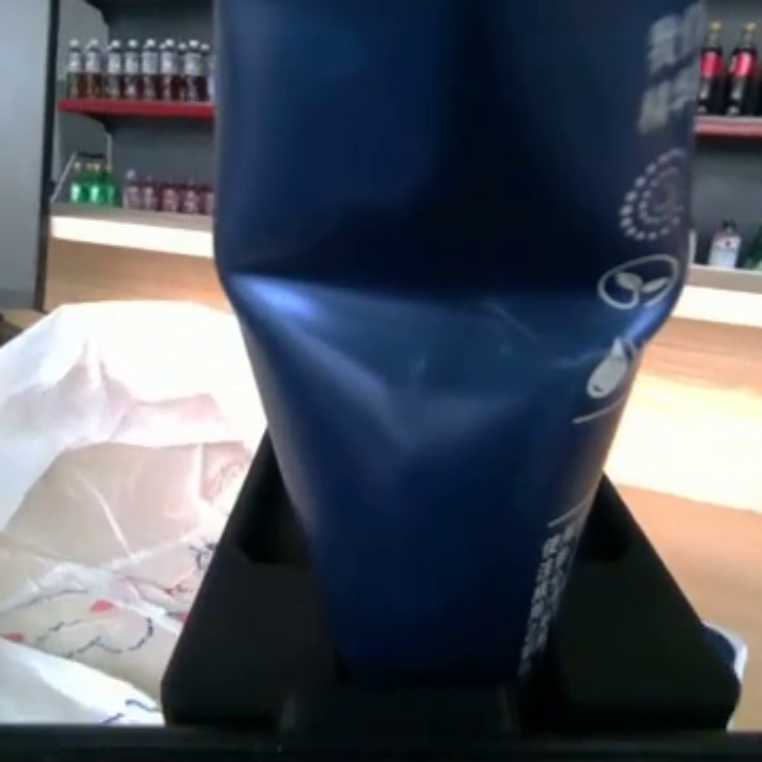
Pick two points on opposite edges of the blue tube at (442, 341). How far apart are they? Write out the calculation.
True span ≈ 3.2 cm
Opposite edges: (246, 341), (646, 341)
Span in pixels = 646 - 246 = 400 px
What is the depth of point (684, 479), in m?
0.542
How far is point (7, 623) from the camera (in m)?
0.353
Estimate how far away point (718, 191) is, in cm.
183.7
